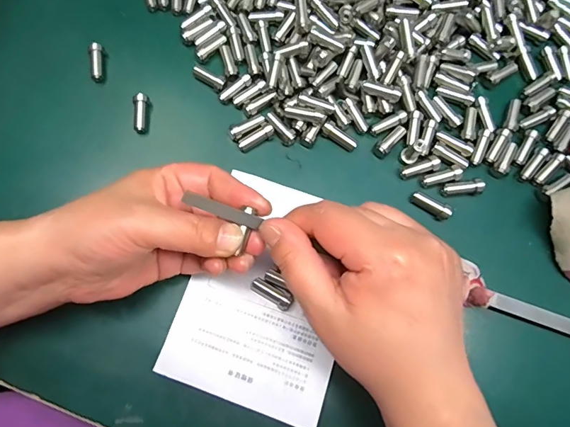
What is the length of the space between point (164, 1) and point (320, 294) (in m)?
0.256

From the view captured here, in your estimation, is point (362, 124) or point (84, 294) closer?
point (84, 294)

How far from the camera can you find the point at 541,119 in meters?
0.307

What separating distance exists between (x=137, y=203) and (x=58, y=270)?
0.052 meters

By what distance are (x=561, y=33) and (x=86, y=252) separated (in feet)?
1.214

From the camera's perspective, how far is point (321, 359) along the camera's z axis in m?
0.264

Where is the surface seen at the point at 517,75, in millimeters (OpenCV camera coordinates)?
(179, -107, 323)

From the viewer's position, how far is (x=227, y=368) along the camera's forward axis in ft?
0.854

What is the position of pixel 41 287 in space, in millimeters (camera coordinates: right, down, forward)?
(-127, 39, 211)

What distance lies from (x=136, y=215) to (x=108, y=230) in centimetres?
1.5

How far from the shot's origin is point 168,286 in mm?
271

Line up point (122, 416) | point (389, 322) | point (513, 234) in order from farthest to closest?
point (513, 234)
point (122, 416)
point (389, 322)

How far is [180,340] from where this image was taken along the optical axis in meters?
0.260

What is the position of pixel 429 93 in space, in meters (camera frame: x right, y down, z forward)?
(0.107, -0.090, 0.310)

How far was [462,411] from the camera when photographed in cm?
20.0

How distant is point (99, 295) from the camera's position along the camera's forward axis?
0.223 meters

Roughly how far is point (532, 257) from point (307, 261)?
0.184m

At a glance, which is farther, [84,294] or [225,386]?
[225,386]

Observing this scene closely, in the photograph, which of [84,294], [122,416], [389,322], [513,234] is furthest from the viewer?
[513,234]

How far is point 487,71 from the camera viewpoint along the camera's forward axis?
0.312 metres

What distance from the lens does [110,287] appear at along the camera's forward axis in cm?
22.4

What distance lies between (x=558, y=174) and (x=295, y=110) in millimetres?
193

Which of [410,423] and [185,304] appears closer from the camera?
[410,423]
